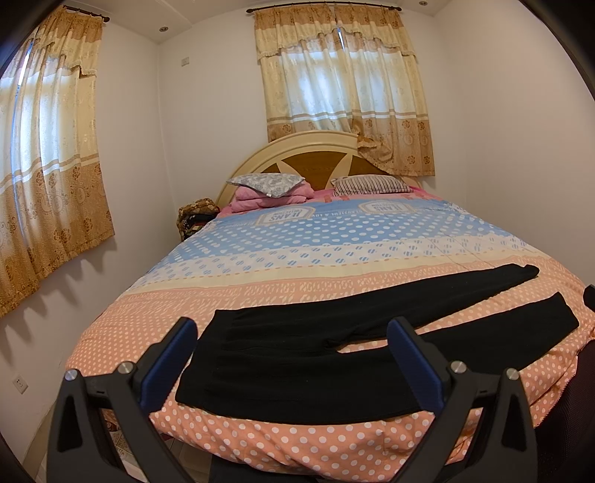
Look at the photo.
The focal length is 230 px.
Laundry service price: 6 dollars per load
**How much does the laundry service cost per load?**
6 dollars

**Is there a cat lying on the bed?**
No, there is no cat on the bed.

**Are the camera and the black pants at <298, 372> less than 0.8 m apart?**
Yes

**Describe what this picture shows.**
A pair of black pants is laid out on a large bed with a colourful patterned cover, in a white-walled room with gold curtains, with a gripper's two jaws in the foreground.

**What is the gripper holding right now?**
The gripper's jaws are open and do not appear to be holding anything.

**Estimate the true distance between the black pants at <298, 372> and the bed at <372, 259>. (in meters) Roughly is fine.**
I'd say 0.44 m.

